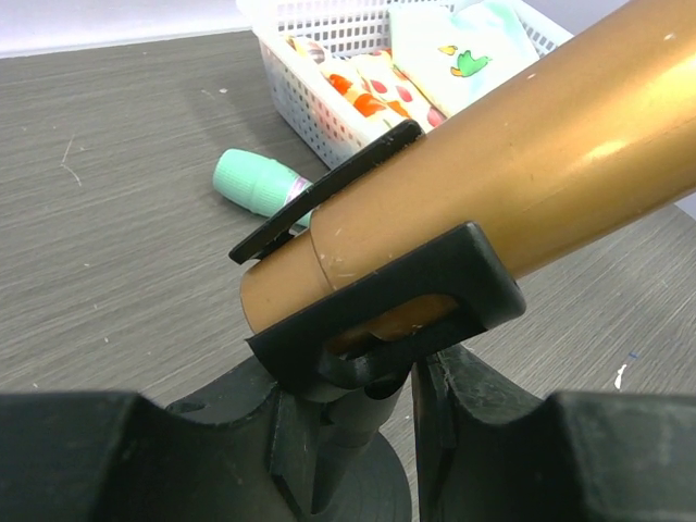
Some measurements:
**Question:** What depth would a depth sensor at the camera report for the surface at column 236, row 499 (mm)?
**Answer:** approximately 63 mm

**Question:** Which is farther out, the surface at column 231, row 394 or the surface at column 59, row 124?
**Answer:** the surface at column 59, row 124

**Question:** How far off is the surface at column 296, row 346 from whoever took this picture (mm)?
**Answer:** approximately 87 mm

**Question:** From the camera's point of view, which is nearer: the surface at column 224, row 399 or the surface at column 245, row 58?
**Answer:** the surface at column 224, row 399

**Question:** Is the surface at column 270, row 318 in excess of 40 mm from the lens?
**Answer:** yes

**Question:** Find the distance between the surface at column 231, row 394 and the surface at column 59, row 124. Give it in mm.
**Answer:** approximately 420 mm

